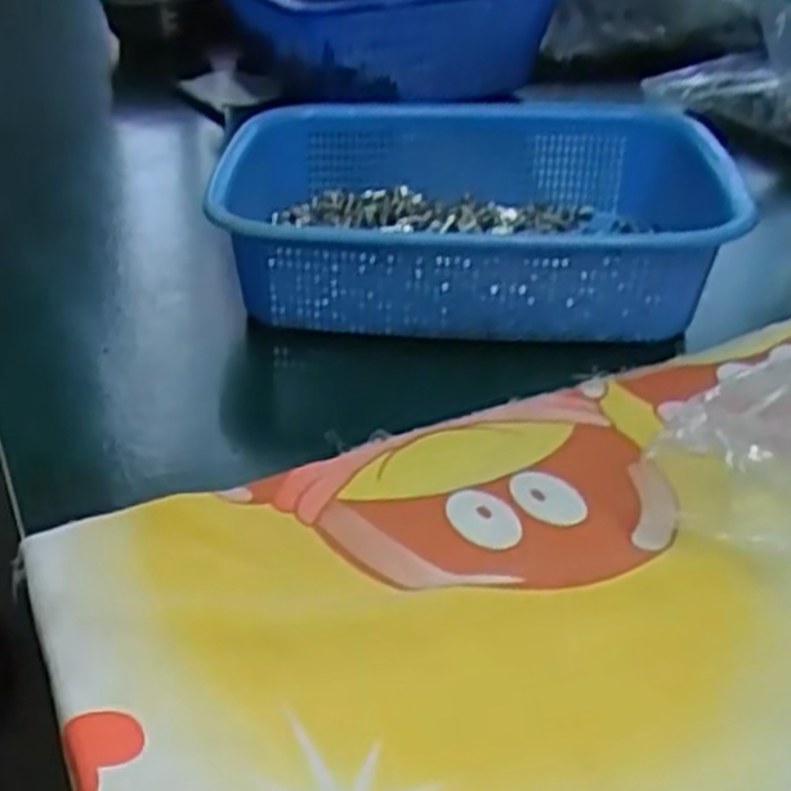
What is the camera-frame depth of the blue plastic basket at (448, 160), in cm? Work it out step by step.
Opposite edges: (205, 214), (758, 214)
True span parallel to the image plane ≈ 32.6 cm
Span in pixels = 758 − 205 = 553 px
Focal length ≈ 980 px
Depth = focal length × true span ÷ span in pixels = 980 × 32.6 ÷ 553 = 57.8 cm
